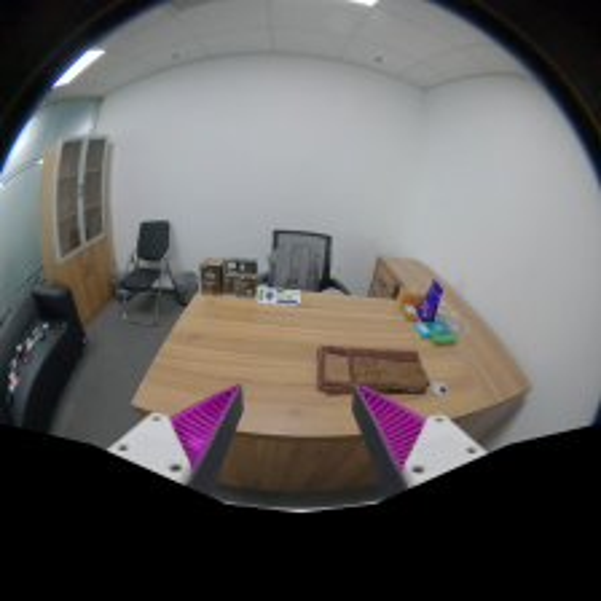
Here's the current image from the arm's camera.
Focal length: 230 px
(1) Find the distance between the spot at column 146, row 283 and the camera. Tell me briefly.
Solution: 165.3 centimeters from the camera.
(2) Calculate the distance from the table @ column 256, row 344 to the wooden tray @ column 368, row 368. Tell me briefly.
Solution: About 37.1 centimeters, straight-line.
(3) Estimate the depth separation of the spot at column 285, row 183 relative to the spot at column 342, row 411. Answer in a sentence.
Solution: That's about 126.1 centimeters.
(4) Camera-to-wooden tray @ column 368, row 368 range? Answer in a sentence.
Solution: The camera is 68.7 centimeters from the wooden tray @ column 368, row 368.
(5) What distance is the table @ column 256, row 344 from the camera at? Answer in a sentence.
Solution: Its depth is about 75.7 centimeters.
(6) Relative to the spot at column 476, row 210, how far back does the spot at column 197, row 159 sit? Tell me briefly.
Solution: Something like 47.2 centimeters.
(7) How far from the camera would you say the spot at column 334, row 237 is? Tell me briefly.
Solution: 207.5 centimeters.
(8) Is the spot at column 299, row 473 more than 100 centimeters from where the picture was taken? Write 1 for yes and 0 for no.
Solution: 0
